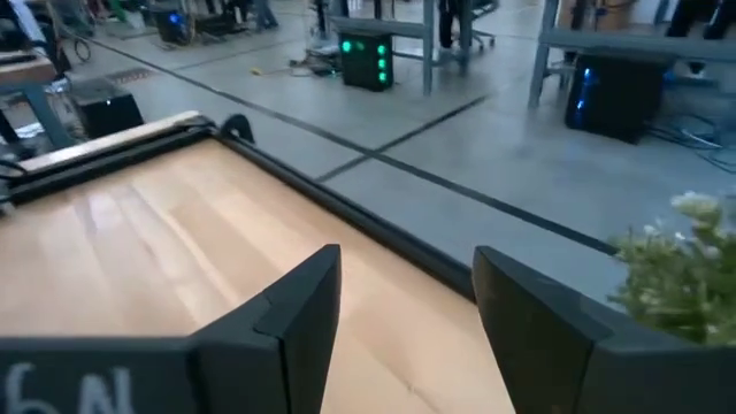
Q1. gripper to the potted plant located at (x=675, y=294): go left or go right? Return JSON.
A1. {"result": "right"}

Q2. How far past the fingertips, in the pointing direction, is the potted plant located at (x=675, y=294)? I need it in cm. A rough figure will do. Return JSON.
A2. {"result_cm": 2}

